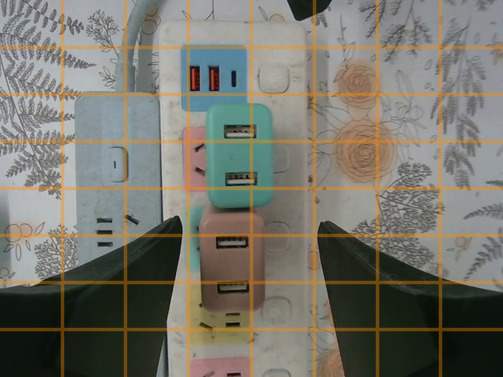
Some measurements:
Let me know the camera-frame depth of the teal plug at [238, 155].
approx. 11.7 centimetres

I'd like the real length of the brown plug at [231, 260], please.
approx. 4.1 centimetres

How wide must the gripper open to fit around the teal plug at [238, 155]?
approx. 2.5 centimetres

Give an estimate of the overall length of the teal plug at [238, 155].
approx. 4.0 centimetres

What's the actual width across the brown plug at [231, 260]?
approx. 2.5 centimetres

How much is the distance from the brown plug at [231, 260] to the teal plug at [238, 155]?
approx. 4.1 centimetres

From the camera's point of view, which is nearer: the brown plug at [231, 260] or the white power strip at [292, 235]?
the brown plug

